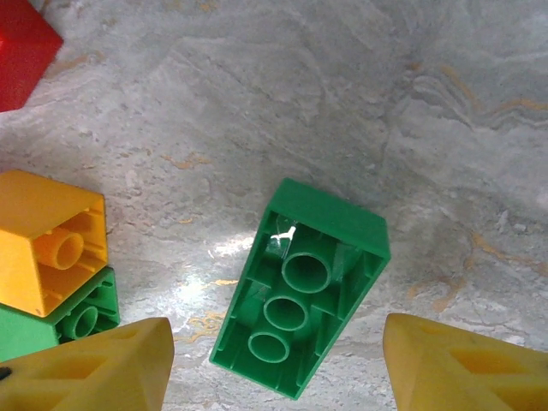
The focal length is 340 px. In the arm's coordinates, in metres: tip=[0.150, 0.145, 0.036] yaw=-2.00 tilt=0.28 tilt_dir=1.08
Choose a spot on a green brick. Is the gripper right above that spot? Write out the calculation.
Green brick: pixel (300, 300)
Spot straight below the gripper: (283, 320)
Offset right in the image ≈ 0.005 m
Offset up in the image ≈ 0.009 m
Image right, in the arm's axes = (cos(yaw), sin(yaw)) = (cos(-2.00), sin(-2.00)) = (-0.416, -0.909)
Image up, in the arm's axes = (-sin(yaw), cos(yaw)) = (0.909, -0.416)
Move = offset right × image right + offset up × image up = 0.005 × (-0.416, -0.909) + 0.009 × (0.909, -0.416) = (0.006, -0.008) m
Target = tip + move = (0.150, 0.145) + (0.006, -0.008) = (0.156, 0.137) m
Length of the move = √(0.006² + (-0.008)²) = 0.010 m
Lined up (within 0.02 m)? 0.010 < 0.02, so yes
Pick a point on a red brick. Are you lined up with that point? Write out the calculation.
Red brick: pixel (21, 51)
Spot straight below the gripper: (283, 320)
Offset right in the image ≈ -0.075 m
Offset up in the image ≈ 0.073 m
Image right, in the arm's axes = (cos(yaw), sin(yaw)) = (cos(-2.00), sin(-2.00)) = (-0.416, -0.909)
Image up, in the arm's axes = (-sin(yaw), cos(yaw)) = (0.909, -0.416)
Move = offset right × image right + offset up × image up = -0.075 × (-0.416, -0.909) + 0.073 × (0.909, -0.416) = (0.098, 0.038) m
Target = tip + move = (0.150, 0.145) + (0.098, 0.038) = (0.248, 0.183) m
Length of the move = √(0.098² + 0.038²) = 0.105 m
Lined up (within 0.02 m)? 0.105 ≥ 0.02, so no
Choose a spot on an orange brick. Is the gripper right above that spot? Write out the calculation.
Orange brick: pixel (51, 248)
Spot straight below the gripper: (283, 320)
Offset right in the image ≈ -0.076 m
Offset up in the image ≈ 0.016 m
Image right, in the arm's axes = (cos(yaw), sin(yaw)) = (cos(-2.00), sin(-2.00)) = (-0.416, -0.909)
Image up, in the arm's axes = (-sin(yaw), cos(yaw)) = (0.909, -0.416)
Move = offset right × image right + offset up × image up = -0.076 × (-0.416, -0.909) + 0.016 × (0.909, -0.416) = (0.046, 0.062) m
Target = tip + move = (0.150, 0.145) + (0.046, 0.062) = (0.196, 0.207) m
Length of the move = √(0.046² + 0.062²) = 0.077 m
Lined up (within 0.02 m)? 0.077 ≥ 0.02, so no
